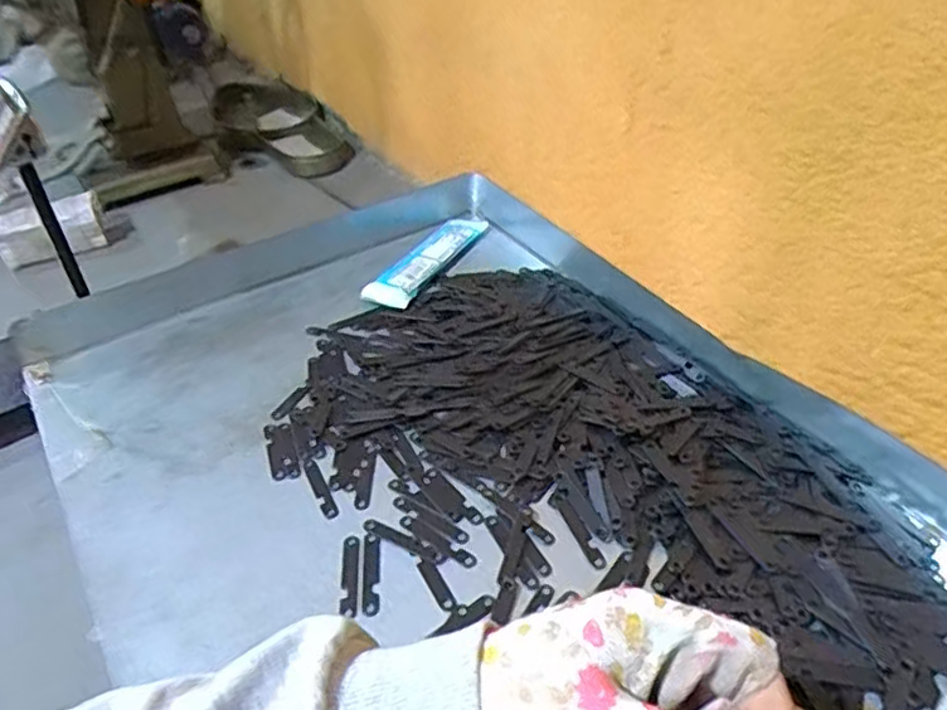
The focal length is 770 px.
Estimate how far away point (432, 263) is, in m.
0.636
